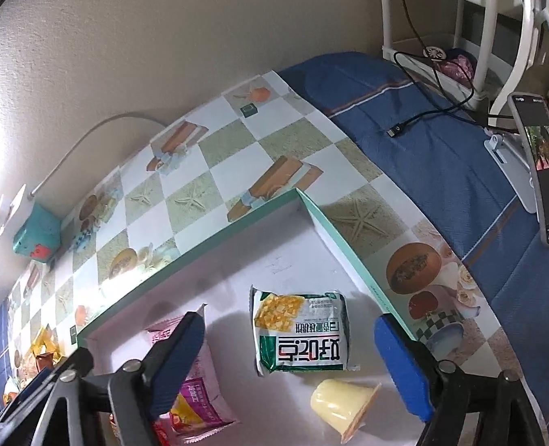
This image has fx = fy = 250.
How far would I have to move to get from the point at [367, 174] to the point at [388, 353] in a straight line? Report lengths in centimeters. Digits only.

18.9

How far do you reckon the point at [251, 42] is from the pink packet seen at [197, 403]? Report lengths in centimeters. Digits only.

45.9

Give a pixel on the green-and-white packet, and its distance along the optical axis in centimeters.

[303, 332], 15.3 cm

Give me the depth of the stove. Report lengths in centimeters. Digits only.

No stove in view.

Next, the distance between the point at [411, 277] and the point at [229, 348]. Report lengths in centimeters. Digits only.

16.1

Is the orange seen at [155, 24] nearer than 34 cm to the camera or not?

Not in this picture.

Where in the image can you see a green-rimmed white box?

[323, 220]

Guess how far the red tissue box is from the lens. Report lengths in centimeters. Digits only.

Red tissue box not found.

